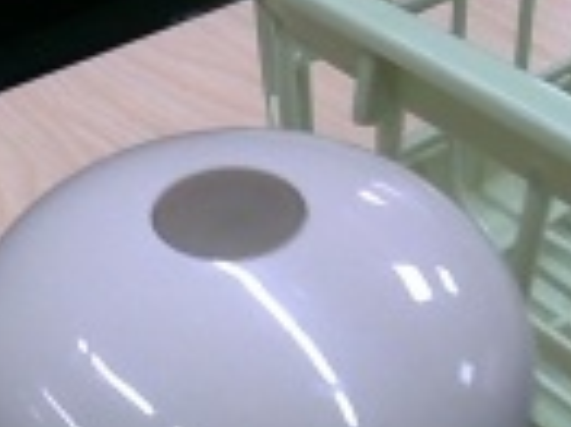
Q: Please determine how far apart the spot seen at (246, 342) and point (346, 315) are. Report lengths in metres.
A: 0.009
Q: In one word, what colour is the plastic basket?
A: Green
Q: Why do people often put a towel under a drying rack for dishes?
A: The towel soaks up water that drips off the wet dishes.
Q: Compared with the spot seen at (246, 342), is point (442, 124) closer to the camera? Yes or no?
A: No
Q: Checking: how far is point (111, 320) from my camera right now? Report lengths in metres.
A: 0.081
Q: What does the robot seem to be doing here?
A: It seems to be working close to a shiny rounded object beside a plastic basket, though the exact task isn't clear.
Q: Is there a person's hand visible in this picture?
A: No, there is no hand in view.
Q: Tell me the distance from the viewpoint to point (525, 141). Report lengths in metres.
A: 0.136
